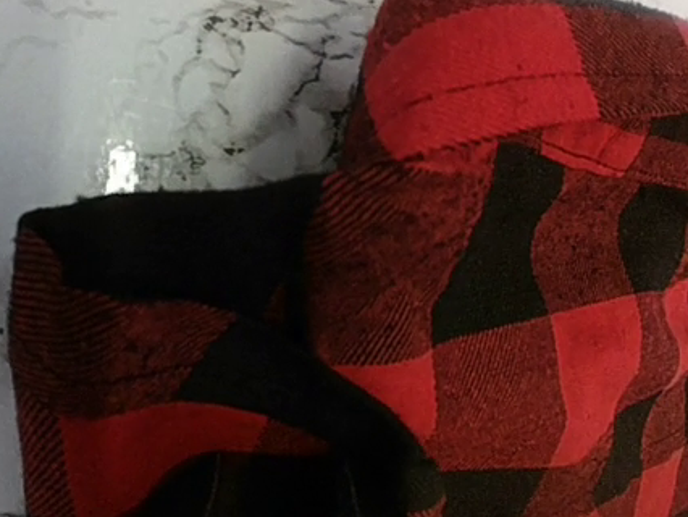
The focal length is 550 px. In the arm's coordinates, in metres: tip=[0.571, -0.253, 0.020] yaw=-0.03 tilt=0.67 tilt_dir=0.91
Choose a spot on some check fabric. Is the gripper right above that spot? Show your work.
Check fabric: at (485, 348)
Spot straight below the gripper: (283, 481)
Error right in the picture: about 0.036 m
Error up in the picture: about 0.024 m
Picture right, in the arm's axes = (cos(yaw), sin(yaw)) = (cos(-0.03), sin(-0.03)) = (1.000, -0.030)
Picture up, in the arm's axes = (-sin(yaw), cos(yaw)) = (0.030, 1.000)
Move = error right * picture right + error up * picture up = 0.036 * (1.000, -0.030) + 0.024 * (0.030, 1.000) = (0.037, 0.023) m
Target = tip + move = (0.571, -0.253) + (0.037, 0.023) = (0.608, -0.230) m
Length of the move = sqrt(0.037^2 + 0.023^2) = 0.044 m
Lined up (within 0.02 m)? 0.044 >= 0.02, so no
